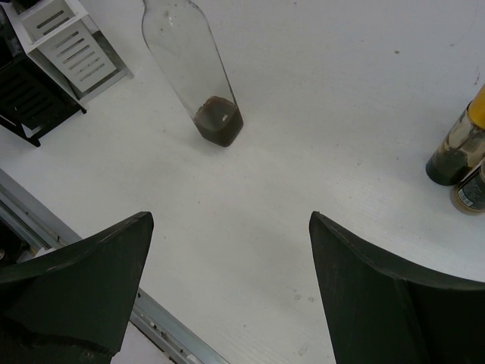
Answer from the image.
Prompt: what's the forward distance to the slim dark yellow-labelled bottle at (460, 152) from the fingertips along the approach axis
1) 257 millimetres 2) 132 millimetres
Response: 2

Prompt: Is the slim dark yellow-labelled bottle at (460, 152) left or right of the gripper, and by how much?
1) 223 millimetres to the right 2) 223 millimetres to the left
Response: 1

